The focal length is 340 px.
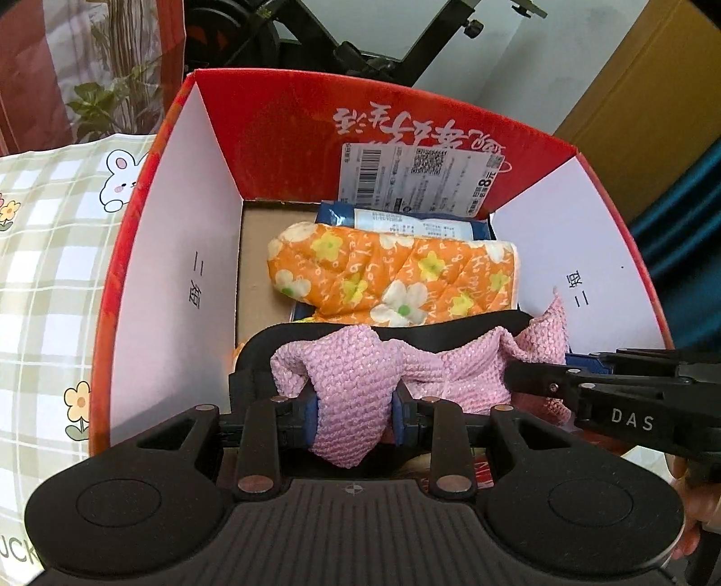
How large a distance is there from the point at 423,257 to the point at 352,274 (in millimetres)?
49

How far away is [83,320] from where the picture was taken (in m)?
0.189

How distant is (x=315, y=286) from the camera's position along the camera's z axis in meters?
0.193

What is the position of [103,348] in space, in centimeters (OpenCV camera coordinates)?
(-7.6, 1.3, 8.0)

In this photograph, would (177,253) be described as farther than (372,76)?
No

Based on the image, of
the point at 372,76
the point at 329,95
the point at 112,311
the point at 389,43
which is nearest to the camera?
the point at 112,311

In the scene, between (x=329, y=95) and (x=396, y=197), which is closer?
(x=329, y=95)

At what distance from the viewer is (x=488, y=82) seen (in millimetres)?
912

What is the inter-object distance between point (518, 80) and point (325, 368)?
1031 millimetres

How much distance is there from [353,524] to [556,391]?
5.77 inches

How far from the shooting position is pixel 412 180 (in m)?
0.250

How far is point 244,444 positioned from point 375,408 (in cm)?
6.6

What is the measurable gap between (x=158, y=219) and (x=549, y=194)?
0.951ft

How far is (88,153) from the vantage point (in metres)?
0.253

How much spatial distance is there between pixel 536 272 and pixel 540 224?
44 millimetres

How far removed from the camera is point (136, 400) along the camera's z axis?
0.089m

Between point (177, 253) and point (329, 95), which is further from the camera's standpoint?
point (329, 95)

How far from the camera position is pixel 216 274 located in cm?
18.1

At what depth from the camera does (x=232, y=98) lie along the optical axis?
0.166 metres

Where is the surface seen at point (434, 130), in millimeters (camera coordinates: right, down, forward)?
(56, -123, 208)

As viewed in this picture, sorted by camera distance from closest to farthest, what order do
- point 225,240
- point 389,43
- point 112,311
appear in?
point 112,311
point 225,240
point 389,43

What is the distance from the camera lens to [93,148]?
0.843ft

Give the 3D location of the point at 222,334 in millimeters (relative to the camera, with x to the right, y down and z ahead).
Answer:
(-75, 16, 180)
